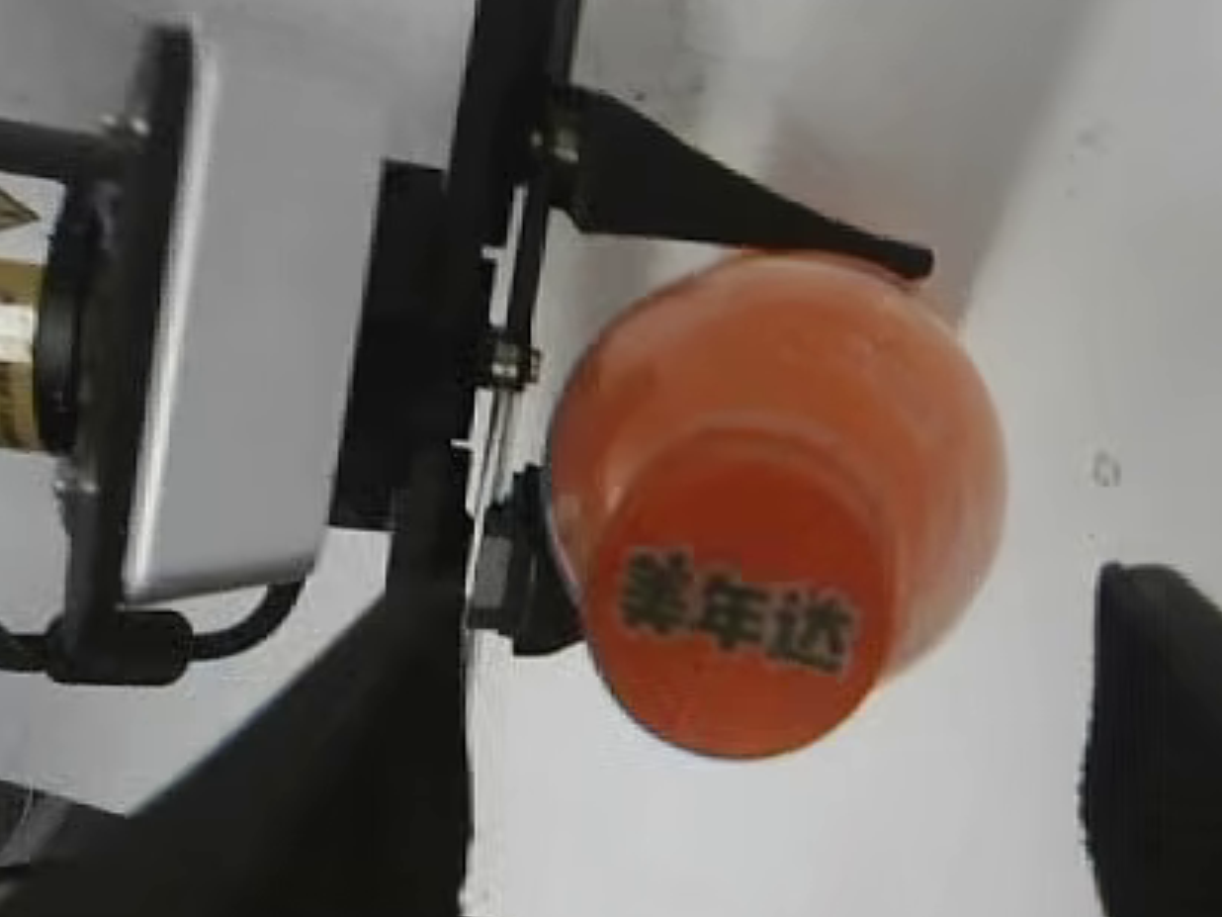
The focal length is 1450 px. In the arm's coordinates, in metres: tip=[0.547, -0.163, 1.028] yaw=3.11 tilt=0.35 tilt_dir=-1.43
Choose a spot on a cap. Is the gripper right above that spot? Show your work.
Cap: pixel (734, 600)
Spot straight below the gripper: (782, 687)
Offset right in the picture ≈ -0.004 m
Offset up in the picture ≈ 0.008 m
Picture right, in the arm's axes = (cos(yaw), sin(yaw)) = (cos(3.11), sin(3.11)) = (-1.000, 0.032)
Picture up, in the arm's axes = (-sin(yaw), cos(yaw)) = (-0.032, -1.000)
Move = offset right · picture right + offset up · picture up = -0.004 · (-1.000, 0.032) + 0.008 · (-0.032, -1.000) = (0.004, -0.008) m
New position = tip + move = (0.547, -0.163) + (0.004, -0.008) = (0.551, -0.171) m
Distance to move = √(0.004² + (-0.008)²) = 0.009 m
Lined up (within 0.02 m)? 0.009 < 0.02, so yes
